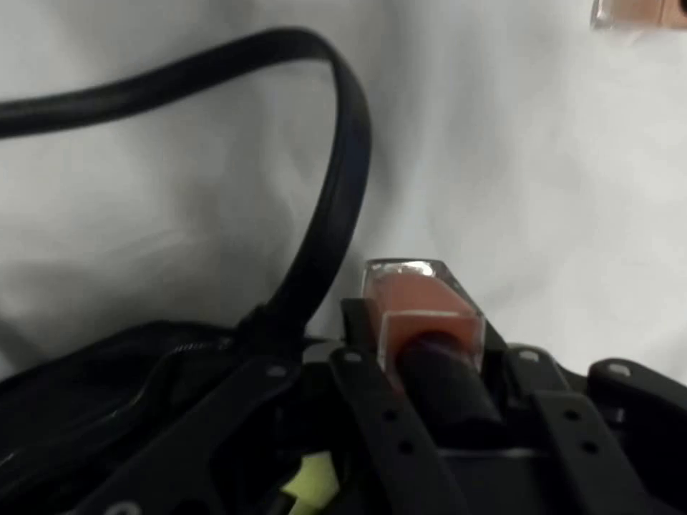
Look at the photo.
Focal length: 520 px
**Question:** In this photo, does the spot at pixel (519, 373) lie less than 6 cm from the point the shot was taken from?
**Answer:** No

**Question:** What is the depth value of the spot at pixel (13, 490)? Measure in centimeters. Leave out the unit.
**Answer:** 20.5

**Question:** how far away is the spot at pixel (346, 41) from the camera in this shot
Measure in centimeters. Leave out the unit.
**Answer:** 23.0

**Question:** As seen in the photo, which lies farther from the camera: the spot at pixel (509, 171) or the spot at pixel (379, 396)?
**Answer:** spot at pixel (509, 171)

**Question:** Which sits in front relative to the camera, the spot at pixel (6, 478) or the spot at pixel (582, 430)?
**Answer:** spot at pixel (582, 430)

